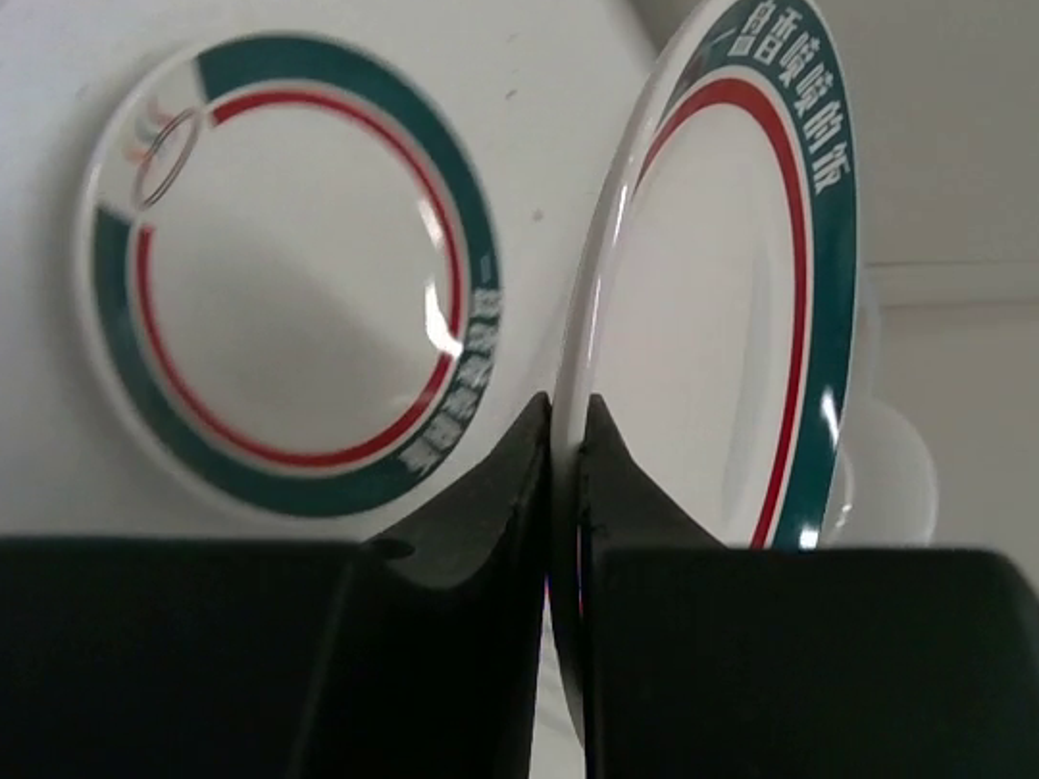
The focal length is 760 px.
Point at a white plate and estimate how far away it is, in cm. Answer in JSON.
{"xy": [287, 264], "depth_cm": 31.3}
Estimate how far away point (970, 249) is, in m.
0.73
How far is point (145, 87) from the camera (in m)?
0.26
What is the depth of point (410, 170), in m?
0.37
